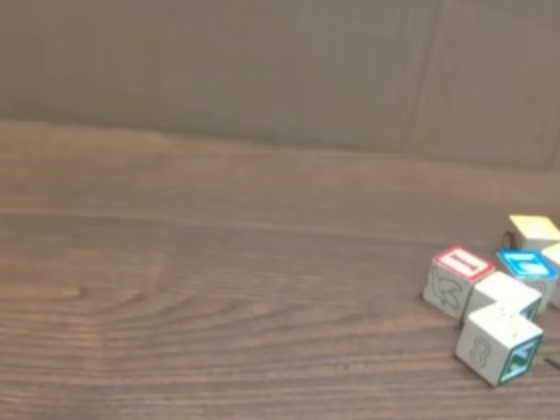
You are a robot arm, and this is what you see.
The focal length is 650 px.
Before the grasp: does the pale whitish block at pixel (x=501, y=339) fit within a 8.5 centimetres grip aperture? Yes.
Which of the pale whitish block at pixel (x=501, y=339) and the pale cube at pixel (x=461, y=267) is the camera farther from? The pale cube.
